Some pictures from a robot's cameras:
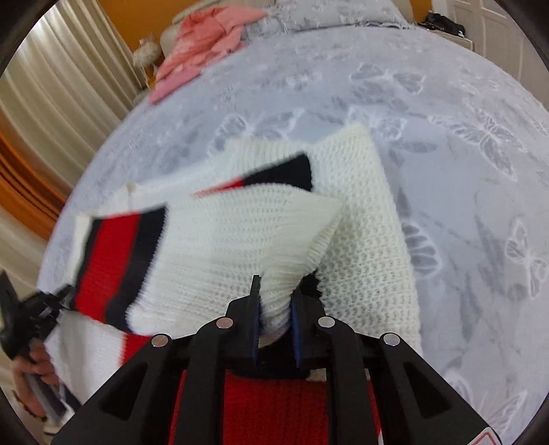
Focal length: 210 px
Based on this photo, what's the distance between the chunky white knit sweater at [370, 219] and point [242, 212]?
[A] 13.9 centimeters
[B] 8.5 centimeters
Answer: [B] 8.5 centimeters
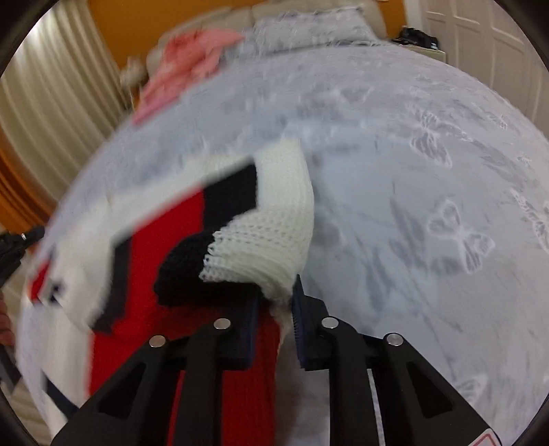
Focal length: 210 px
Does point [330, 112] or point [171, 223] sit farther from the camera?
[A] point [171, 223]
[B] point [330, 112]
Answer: [B] point [330, 112]
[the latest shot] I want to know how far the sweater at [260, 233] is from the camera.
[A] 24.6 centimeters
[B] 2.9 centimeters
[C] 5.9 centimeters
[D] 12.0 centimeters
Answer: [D] 12.0 centimeters
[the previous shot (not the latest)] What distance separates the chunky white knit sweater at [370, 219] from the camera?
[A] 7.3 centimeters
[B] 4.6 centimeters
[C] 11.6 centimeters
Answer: [C] 11.6 centimeters
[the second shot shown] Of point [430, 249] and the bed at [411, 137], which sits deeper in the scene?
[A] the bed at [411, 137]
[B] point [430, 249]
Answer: [A] the bed at [411, 137]
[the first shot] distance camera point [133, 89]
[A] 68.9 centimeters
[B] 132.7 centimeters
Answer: [B] 132.7 centimeters
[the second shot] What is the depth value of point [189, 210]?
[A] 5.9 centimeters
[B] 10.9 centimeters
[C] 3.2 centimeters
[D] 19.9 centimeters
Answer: [D] 19.9 centimeters
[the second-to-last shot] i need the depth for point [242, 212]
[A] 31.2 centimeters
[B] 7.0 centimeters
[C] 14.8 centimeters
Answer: [C] 14.8 centimeters
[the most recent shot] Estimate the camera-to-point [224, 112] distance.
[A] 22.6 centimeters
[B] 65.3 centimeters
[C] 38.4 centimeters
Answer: [C] 38.4 centimeters
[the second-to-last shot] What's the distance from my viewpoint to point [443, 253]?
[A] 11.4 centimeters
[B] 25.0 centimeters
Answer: [A] 11.4 centimeters
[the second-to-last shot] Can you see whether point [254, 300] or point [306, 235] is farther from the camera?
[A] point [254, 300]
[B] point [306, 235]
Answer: [B] point [306, 235]
